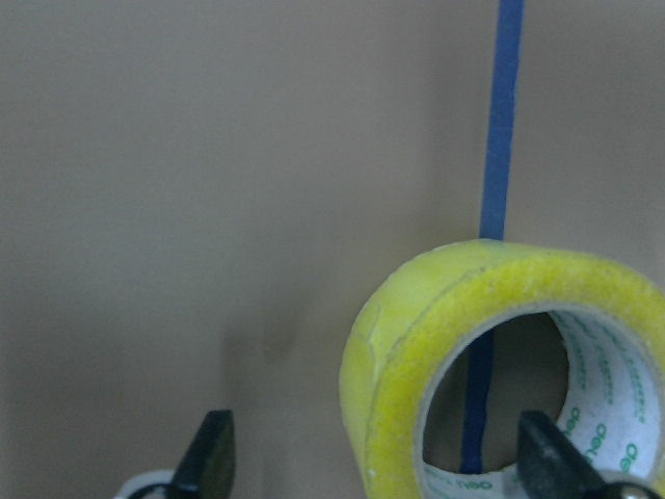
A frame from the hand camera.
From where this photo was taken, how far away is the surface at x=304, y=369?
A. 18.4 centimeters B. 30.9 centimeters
A.
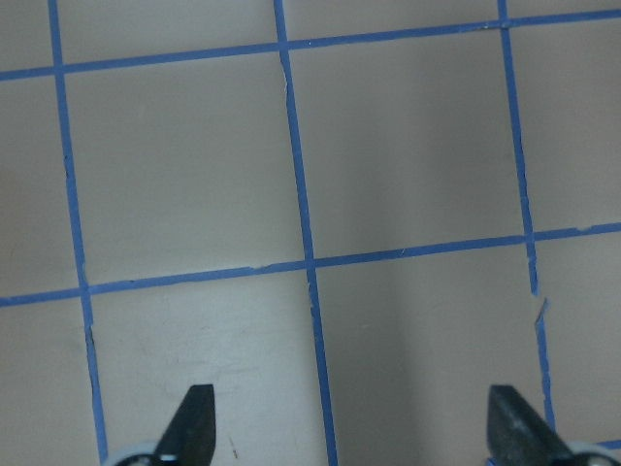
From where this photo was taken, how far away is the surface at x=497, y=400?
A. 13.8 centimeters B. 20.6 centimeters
A.
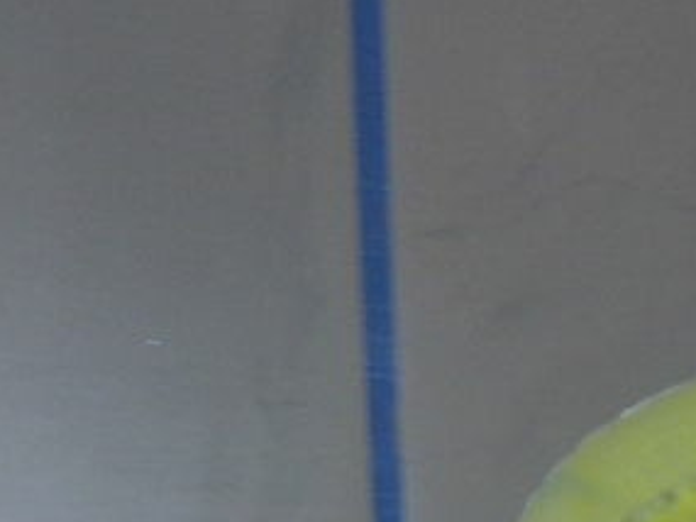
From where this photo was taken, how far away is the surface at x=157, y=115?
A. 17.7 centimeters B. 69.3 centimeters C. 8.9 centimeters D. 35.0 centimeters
D.
